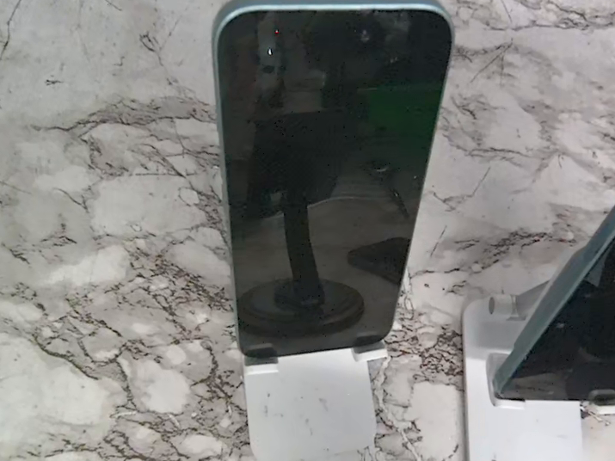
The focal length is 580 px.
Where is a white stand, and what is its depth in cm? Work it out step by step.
Position in the image: (307, 405)
Opposite edges: (248, 415), (373, 399)
Span in the image = sqrt((373 - 248)^2 + (415 - 399)^2) = 126 px
Physical span: about 6.5 cm
Depth = focal length * physical span / span in the image = 580 * 6.5 / 126 = 29.9 cm
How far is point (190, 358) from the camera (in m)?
0.299
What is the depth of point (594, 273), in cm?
20.4
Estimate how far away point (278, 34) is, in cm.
15.7
